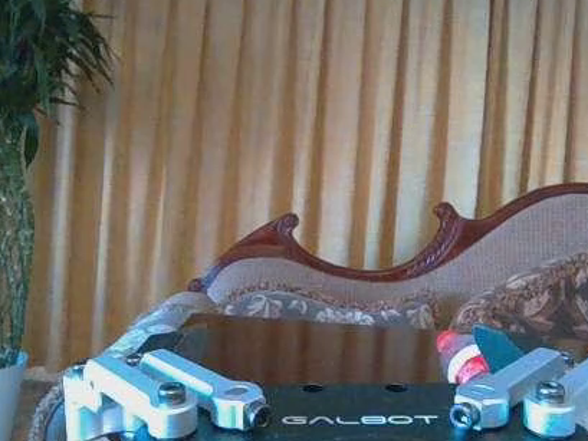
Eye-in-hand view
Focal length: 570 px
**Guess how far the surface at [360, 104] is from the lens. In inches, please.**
99.5 inches.

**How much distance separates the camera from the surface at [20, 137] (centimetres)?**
200.1 centimetres.

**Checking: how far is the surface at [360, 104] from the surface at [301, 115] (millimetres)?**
270 millimetres.

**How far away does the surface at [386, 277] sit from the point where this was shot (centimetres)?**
203.2 centimetres.

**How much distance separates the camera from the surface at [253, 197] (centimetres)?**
256.6 centimetres.

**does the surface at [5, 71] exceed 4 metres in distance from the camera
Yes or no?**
No.

